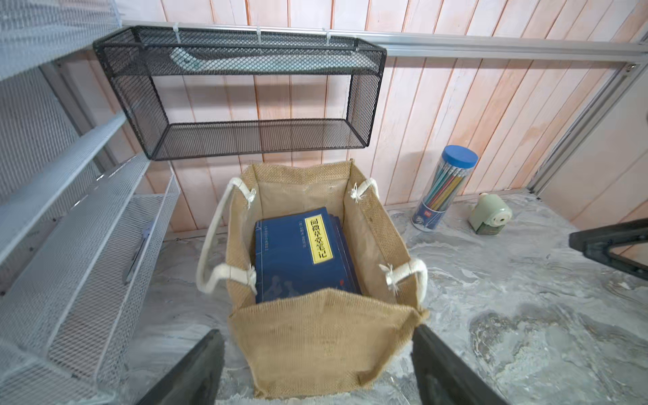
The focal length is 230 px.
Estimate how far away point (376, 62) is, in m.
0.30
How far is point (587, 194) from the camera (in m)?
0.66
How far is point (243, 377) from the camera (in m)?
0.35
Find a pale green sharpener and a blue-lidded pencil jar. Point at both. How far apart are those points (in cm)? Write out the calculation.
Pale green sharpener: pixel (491, 214), depth ≈ 54.8 cm
Blue-lidded pencil jar: pixel (446, 189), depth ≈ 50.7 cm
Gap in the image plane ≈ 14.4 cm
Depth gap = 54.8 - 50.7 = 4.1 cm
Straight-line distance = √(gap in the image plane² + depth gap²) = √(14.4² + 4.1²) = 15.0 cm
